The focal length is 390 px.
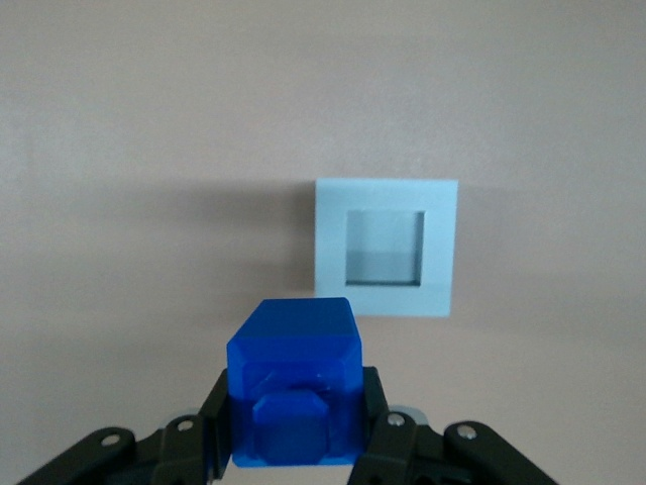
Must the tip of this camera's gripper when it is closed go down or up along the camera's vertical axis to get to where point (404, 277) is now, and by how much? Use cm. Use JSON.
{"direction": "up", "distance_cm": 3.0}

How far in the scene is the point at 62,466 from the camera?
0.301 feet

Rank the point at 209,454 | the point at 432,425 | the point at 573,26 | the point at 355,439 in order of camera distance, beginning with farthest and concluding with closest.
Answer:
the point at 432,425
the point at 573,26
the point at 355,439
the point at 209,454

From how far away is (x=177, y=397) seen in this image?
0.355 metres

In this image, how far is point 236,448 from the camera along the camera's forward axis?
0.128 meters

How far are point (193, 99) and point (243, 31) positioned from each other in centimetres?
6.8

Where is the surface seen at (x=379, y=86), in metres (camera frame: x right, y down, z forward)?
(0.042, -0.127, 0.315)

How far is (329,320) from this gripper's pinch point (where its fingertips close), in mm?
24

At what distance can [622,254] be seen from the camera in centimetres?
33.2

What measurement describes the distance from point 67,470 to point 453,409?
1.093ft

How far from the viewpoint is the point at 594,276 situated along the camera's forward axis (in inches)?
13.20

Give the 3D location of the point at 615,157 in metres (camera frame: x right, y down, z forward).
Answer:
(0.240, -0.072, 0.321)

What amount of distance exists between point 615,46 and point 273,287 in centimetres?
34.1

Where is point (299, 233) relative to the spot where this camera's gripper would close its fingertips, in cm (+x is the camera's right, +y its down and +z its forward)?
(-1.4, -6.1, 17.8)

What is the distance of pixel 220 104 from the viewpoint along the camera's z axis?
1.045 feet

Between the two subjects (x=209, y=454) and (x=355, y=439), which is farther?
(x=355, y=439)

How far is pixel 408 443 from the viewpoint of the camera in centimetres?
9.5

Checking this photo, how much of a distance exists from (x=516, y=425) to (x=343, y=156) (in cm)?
29.1

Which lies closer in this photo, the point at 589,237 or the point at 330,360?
the point at 330,360

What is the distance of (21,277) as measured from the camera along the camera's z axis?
1.119ft

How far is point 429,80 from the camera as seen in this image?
0.314 metres

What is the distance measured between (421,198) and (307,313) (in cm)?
12.0

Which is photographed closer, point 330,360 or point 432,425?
point 330,360

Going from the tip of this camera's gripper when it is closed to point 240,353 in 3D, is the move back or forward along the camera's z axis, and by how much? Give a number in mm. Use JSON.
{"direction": "back", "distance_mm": 23}

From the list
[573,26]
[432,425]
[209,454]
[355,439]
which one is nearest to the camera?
[209,454]

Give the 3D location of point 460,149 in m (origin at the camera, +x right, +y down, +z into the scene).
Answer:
(0.110, -0.078, 0.321)

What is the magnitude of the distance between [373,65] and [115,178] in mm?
235
